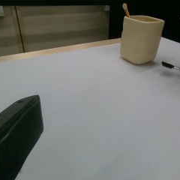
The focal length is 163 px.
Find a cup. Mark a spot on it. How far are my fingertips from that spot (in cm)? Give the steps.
Where the fingertips would meet: at (116, 101), depth ≈ 11.4 cm
Cup: at (142, 38), depth ≈ 39.1 cm
Ahead = object depth − fingertip depth = 39.1 − 11.4 = 27.7 cm
Right of the fingertips ≈ 8.4 cm
Down from the fingertips ≈ -13.2 cm
Distance = √(ahead² + right² + down²) = √(27.7² + 8.4² + (-13.2)²) = 31.8 cm
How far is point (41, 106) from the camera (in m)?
0.271
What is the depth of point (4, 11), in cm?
122.4
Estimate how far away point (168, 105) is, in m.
0.297
